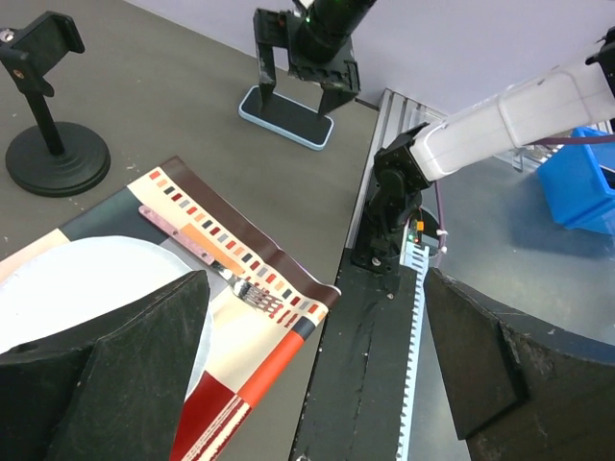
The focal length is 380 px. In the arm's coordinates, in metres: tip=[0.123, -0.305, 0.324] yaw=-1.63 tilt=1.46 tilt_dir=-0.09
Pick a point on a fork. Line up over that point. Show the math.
Fork: at (255, 297)
Where the gripper would land: (241, 400)
Gap right in the image ≈ 0.004 m
Gap up in the image ≈ 0.119 m
Image right, in the arm's axes = (cos(yaw), sin(yaw)) = (cos(-1.63), sin(-1.63)) = (-0.059, -0.998)
Image up, in the arm's axes = (-sin(yaw), cos(yaw)) = (0.998, -0.059)
Move = gap right × image right + gap up × image up = 0.004 × (-0.059, -0.998) + 0.119 × (0.998, -0.059) = (0.119, -0.011) m
Target = tip + move = (0.123, -0.305) + (0.119, -0.011) = (0.242, -0.316) m
Length of the move = √(0.119² + (-0.011)²) = 0.120 m
Lined up before the move (within 0.02 m)? 0.120 ≥ 0.02, so no
